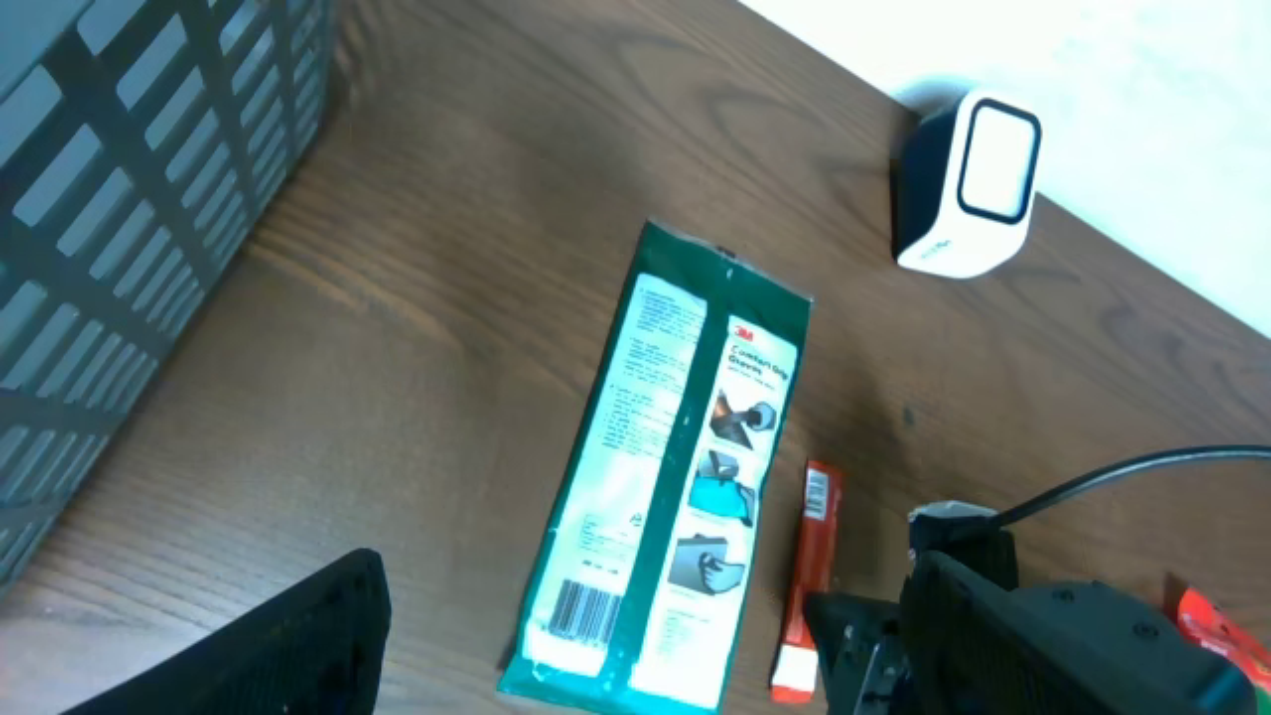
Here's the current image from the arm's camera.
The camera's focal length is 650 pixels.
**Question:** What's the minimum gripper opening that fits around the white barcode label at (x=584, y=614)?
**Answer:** 3.6 centimetres

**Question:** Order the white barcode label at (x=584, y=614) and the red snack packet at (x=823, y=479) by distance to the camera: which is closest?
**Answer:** the white barcode label

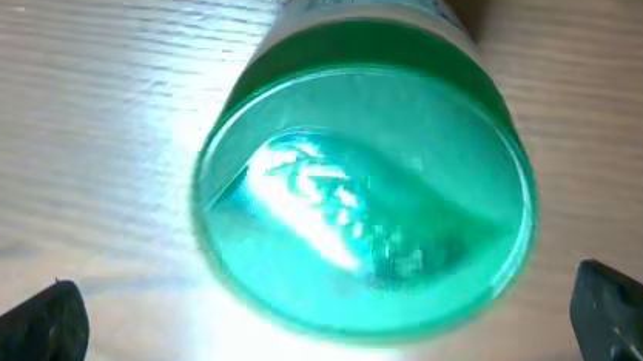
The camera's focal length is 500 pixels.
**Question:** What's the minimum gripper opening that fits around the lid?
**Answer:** 6.5 centimetres

